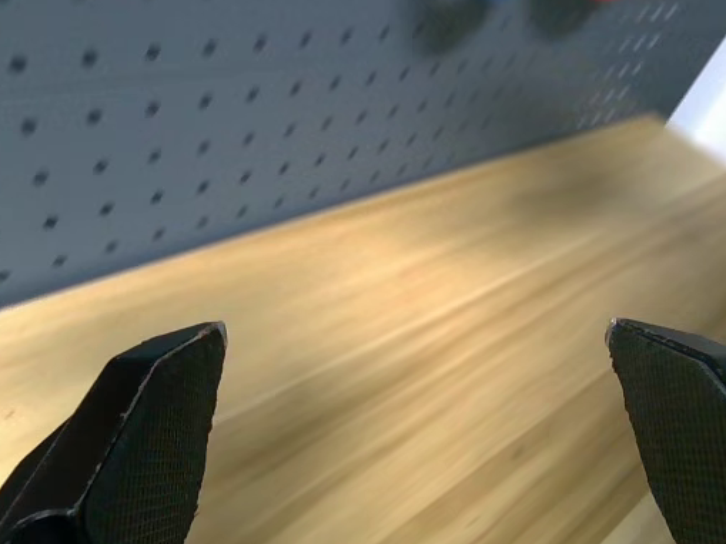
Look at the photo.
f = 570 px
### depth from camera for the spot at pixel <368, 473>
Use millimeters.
about 247 mm

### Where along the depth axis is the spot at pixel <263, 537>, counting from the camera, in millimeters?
about 220 mm

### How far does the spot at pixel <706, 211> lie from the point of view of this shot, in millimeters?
about 469 mm

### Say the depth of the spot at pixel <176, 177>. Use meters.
about 0.300 m

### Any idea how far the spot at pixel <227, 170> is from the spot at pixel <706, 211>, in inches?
about 15.6 in

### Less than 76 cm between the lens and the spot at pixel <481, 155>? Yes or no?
yes

